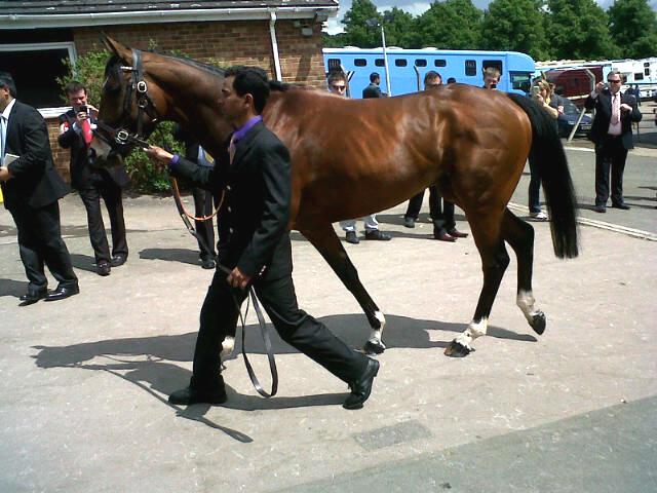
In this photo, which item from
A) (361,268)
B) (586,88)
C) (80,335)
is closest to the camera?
(80,335)

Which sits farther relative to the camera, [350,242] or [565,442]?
[350,242]

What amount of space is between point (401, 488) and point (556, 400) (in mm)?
1344

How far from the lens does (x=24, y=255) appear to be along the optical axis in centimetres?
630

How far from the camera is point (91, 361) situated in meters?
4.79

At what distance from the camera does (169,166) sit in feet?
12.3

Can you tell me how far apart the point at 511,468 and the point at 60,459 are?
2.35 metres

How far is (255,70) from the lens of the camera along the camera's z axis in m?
3.55

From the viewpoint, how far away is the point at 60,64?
13.2m

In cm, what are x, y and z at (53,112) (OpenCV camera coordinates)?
(-516, -252, 1225)

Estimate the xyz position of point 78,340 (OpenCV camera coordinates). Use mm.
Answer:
(-2007, 754, 5230)

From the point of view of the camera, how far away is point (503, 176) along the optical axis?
470 centimetres

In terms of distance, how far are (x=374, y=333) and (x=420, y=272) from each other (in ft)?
7.13

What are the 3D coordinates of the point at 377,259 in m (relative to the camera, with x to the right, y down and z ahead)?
(0.56, 0.15, 7.43)

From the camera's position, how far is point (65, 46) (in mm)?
12656

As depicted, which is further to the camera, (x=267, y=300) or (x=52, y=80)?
(x=52, y=80)

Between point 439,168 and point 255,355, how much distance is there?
75.5 inches

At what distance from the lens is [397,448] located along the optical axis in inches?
136

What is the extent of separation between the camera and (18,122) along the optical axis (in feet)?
19.4

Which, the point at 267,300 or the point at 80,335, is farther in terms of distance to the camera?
the point at 80,335

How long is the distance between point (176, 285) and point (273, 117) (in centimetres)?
301

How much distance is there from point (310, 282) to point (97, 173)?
2786mm

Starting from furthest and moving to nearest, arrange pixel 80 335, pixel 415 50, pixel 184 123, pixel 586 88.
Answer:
pixel 586 88, pixel 415 50, pixel 80 335, pixel 184 123
